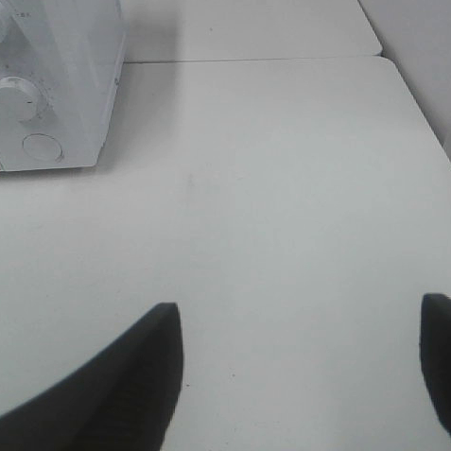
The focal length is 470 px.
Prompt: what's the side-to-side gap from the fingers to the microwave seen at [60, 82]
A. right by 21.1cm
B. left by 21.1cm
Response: B

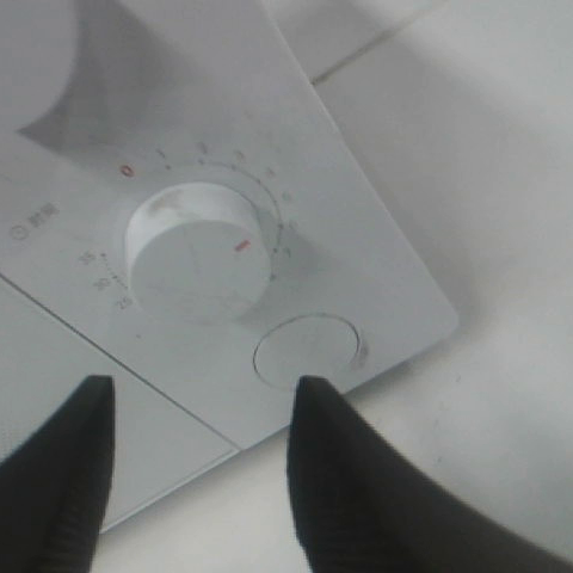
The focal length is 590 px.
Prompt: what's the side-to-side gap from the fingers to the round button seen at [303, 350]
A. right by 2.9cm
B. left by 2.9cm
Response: A

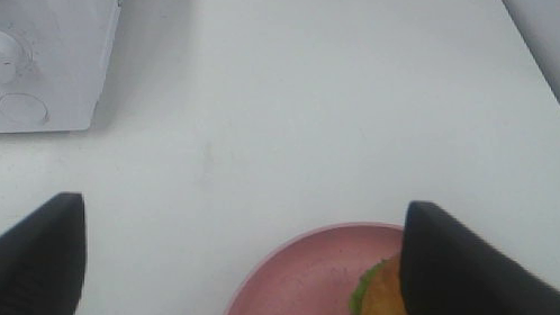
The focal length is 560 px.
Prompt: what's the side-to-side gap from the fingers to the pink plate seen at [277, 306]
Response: Right by 1.6cm.

